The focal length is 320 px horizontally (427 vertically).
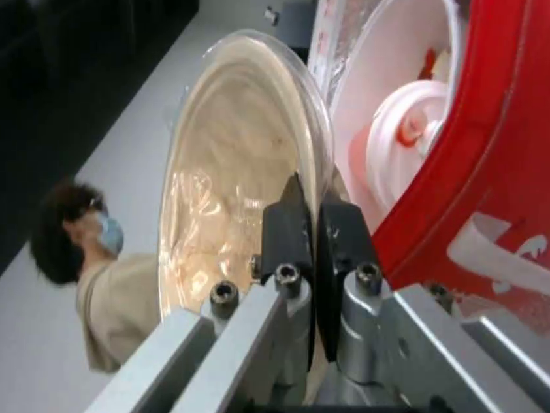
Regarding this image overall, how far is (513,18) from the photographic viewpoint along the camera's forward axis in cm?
13.5

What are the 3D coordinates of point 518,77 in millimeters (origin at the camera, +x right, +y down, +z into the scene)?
(110, -44, 140)

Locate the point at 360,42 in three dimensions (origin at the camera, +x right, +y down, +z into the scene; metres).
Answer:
(0.096, -0.138, 0.352)

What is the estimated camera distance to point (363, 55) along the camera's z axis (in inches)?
13.84

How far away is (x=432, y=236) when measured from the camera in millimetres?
182

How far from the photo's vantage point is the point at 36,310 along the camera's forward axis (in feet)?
8.986

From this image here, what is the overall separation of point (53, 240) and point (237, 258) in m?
1.084

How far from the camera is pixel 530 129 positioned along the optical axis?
14.7 centimetres

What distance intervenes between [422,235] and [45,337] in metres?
3.255

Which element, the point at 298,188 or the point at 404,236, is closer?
the point at 298,188

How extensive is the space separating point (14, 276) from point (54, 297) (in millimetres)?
408

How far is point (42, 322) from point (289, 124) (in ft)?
10.874

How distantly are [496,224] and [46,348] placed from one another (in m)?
3.251

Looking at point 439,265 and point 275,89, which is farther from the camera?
point 439,265

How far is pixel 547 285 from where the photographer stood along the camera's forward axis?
181 mm

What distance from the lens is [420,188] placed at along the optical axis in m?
0.179

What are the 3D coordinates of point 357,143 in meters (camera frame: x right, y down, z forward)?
(0.098, -0.056, 0.373)

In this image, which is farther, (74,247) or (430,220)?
(74,247)

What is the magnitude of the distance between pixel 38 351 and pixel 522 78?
3295 millimetres

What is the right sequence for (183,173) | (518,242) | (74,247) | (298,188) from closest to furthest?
1. (298,188)
2. (518,242)
3. (183,173)
4. (74,247)

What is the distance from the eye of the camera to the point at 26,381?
2.439 m

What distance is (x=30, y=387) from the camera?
2429mm

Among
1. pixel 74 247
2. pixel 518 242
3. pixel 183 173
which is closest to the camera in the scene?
pixel 518 242
